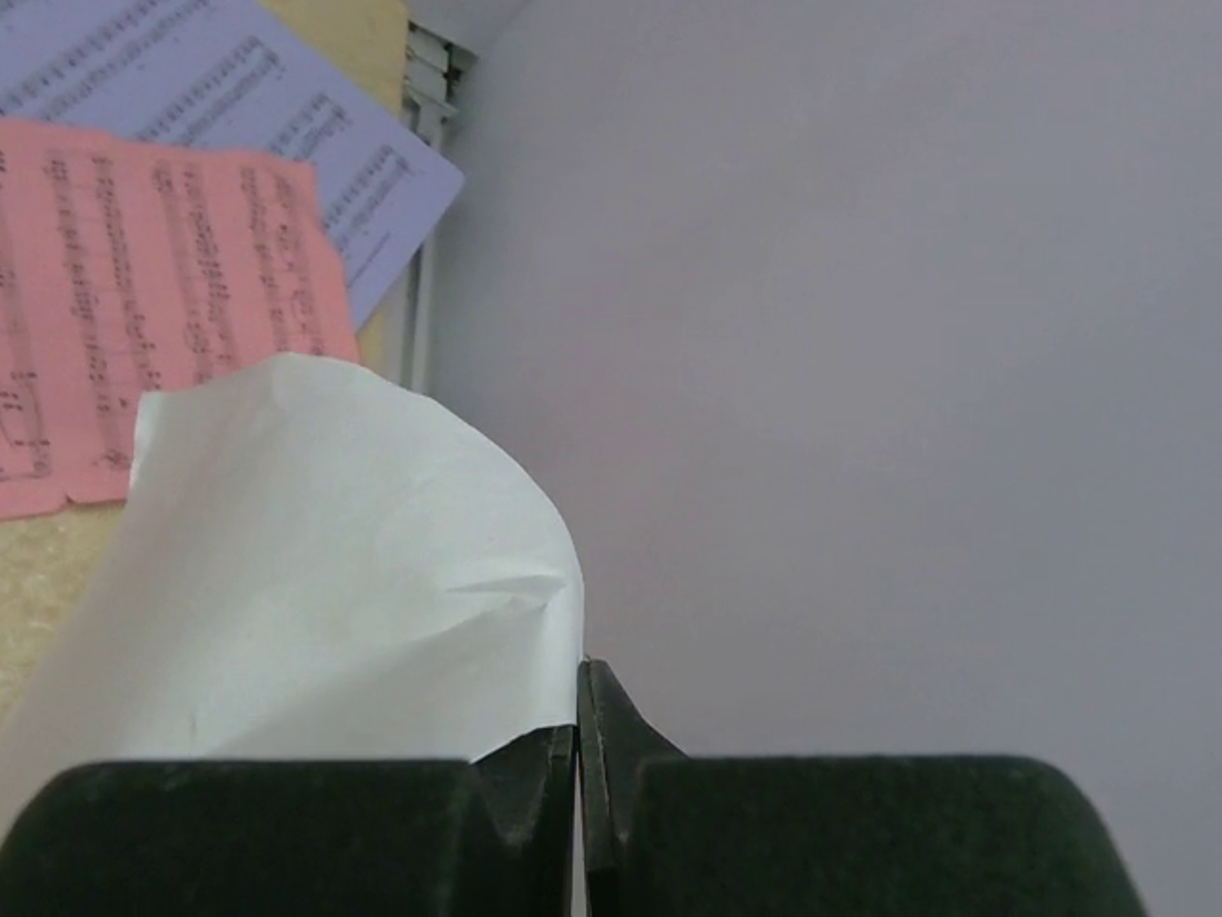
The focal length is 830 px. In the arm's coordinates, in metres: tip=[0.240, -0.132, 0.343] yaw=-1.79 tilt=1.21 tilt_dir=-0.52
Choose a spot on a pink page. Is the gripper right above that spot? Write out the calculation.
Pink page: at (25, 272)
Where the gripper would land: (137, 745)
Offset right in the picture ≈ -0.092 m
Offset up in the picture ≈ 0.224 m
Picture right, in the arm's axes = (cos(yaw), sin(yaw)) = (cos(-1.79), sin(-1.79)) = (-0.217, -0.976)
Picture up, in the arm's axes = (-sin(yaw), cos(yaw)) = (0.976, -0.217)
Move = offset right · picture right + offset up · picture up = -0.092 · (-0.217, -0.976) + 0.224 · (0.976, -0.217) = (0.239, 0.041) m
Target = tip + move = (0.240, -0.132) + (0.239, 0.041) = (0.479, -0.091) m
Distance to move = √(0.239² + 0.041²) = 0.242 m
Lined up (within 0.02 m)? 0.242 ≥ 0.02, so no
